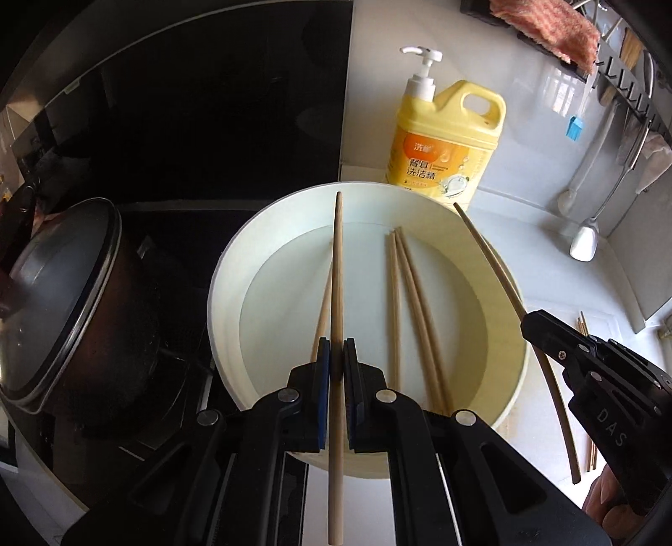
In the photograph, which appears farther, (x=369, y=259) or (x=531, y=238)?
(x=531, y=238)

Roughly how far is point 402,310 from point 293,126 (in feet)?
0.809

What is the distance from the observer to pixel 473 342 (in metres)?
0.240

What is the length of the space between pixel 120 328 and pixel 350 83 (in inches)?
14.93

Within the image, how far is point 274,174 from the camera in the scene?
12.79 inches

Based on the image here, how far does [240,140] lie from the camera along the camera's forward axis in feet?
0.927

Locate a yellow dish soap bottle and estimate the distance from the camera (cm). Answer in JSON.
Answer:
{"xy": [445, 138], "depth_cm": 25.2}

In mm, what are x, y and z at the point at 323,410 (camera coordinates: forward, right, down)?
(75, -4, 42)

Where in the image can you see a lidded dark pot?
(63, 303)

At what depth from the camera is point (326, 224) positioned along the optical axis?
1.024 ft

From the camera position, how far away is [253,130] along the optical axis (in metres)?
0.271

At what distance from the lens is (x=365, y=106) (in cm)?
31.0

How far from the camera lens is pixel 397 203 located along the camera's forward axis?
11.69 inches

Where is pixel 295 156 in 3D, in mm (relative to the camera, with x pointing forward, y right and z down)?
(302, -52, -160)

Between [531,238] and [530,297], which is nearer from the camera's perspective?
[530,297]

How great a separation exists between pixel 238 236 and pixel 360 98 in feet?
0.863

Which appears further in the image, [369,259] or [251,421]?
[369,259]

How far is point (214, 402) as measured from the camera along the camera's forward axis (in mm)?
207

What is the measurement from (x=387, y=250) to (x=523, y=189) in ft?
1.114
